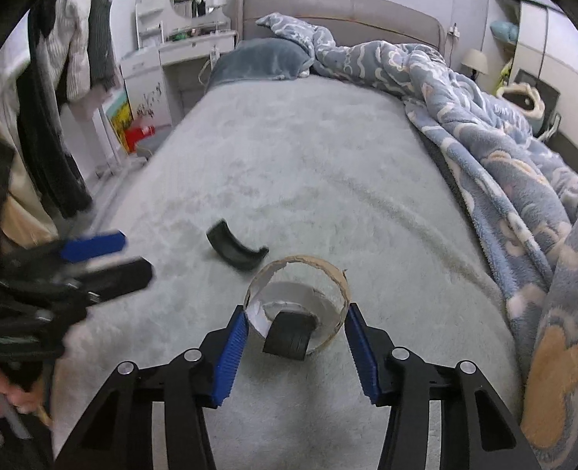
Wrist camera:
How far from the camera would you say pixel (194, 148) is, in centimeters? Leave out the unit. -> 34.2
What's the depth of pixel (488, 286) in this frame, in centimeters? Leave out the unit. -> 16.5
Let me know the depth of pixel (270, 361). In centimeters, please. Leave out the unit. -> 13.7
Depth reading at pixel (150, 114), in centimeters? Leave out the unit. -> 127.6
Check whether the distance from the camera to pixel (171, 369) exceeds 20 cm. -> no
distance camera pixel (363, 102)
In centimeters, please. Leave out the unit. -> 54.7
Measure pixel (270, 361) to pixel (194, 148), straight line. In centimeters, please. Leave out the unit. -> 33.2
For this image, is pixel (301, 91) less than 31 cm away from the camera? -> no
